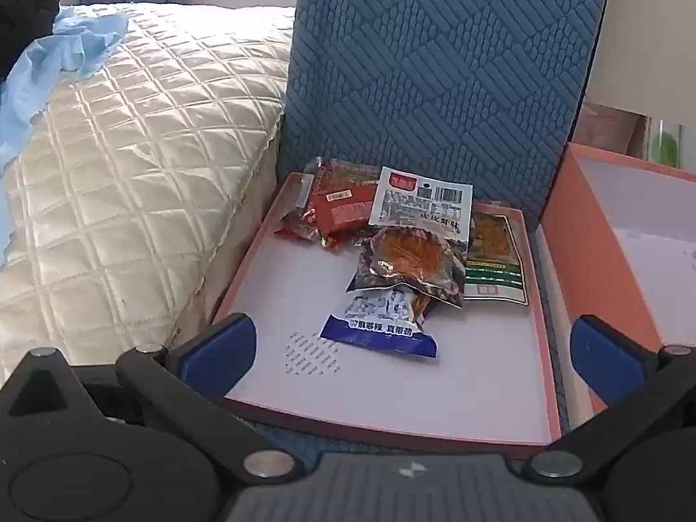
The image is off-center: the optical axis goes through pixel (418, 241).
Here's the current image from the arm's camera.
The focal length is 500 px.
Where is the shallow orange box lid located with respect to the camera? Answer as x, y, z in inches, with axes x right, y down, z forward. 0.0, 7.1, 16.6
